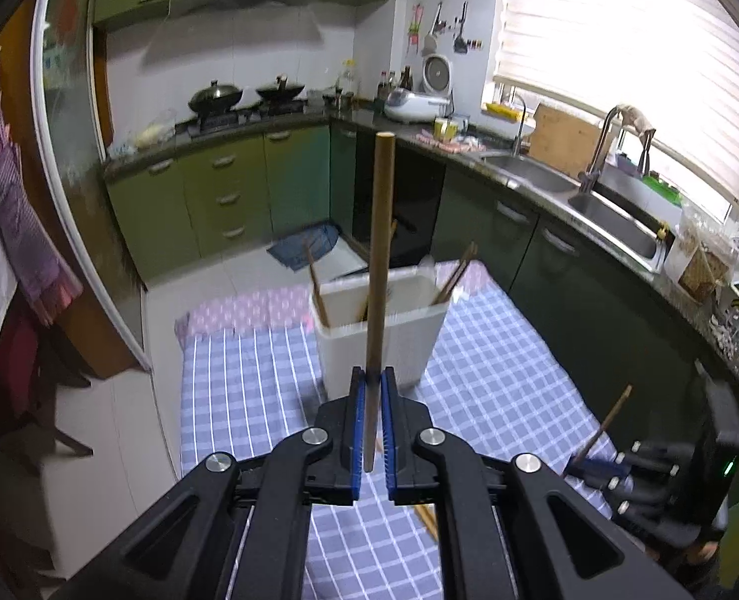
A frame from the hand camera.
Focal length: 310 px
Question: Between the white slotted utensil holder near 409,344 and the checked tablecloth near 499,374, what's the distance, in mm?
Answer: Just about 198 millimeters.

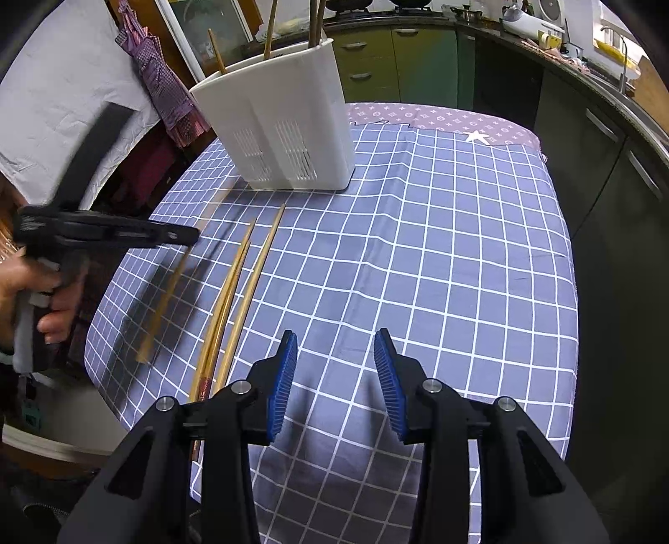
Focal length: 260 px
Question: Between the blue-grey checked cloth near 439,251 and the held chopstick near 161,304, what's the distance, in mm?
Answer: Just about 305 millimeters.

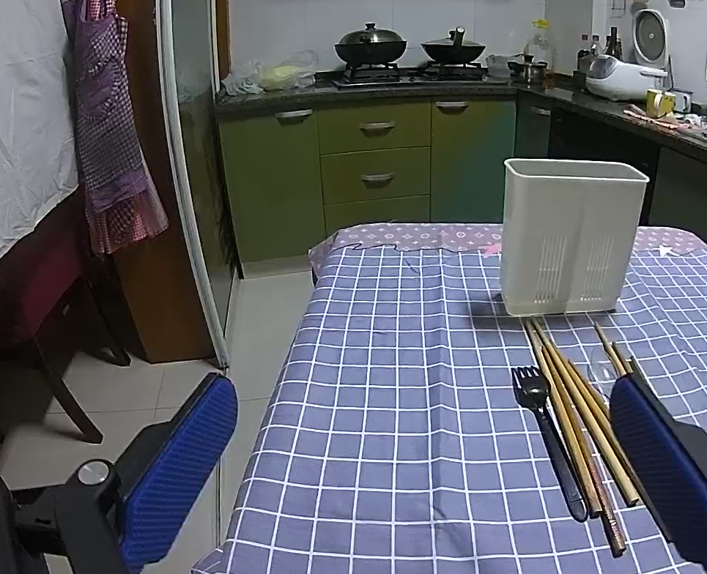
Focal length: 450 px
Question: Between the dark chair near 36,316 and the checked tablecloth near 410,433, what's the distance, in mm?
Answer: Just about 1156 millimeters.

